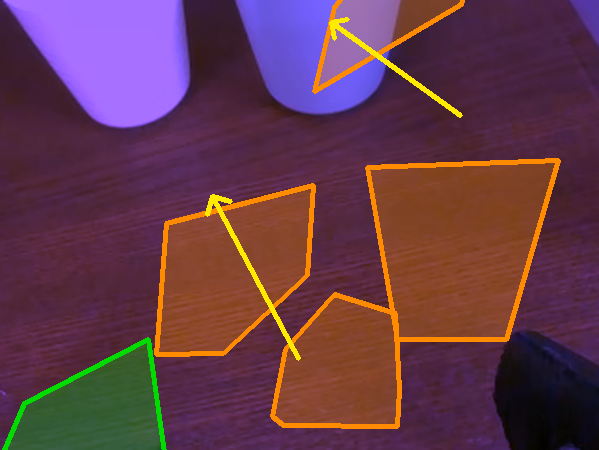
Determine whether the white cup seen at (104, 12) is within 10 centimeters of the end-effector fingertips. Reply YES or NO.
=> NO
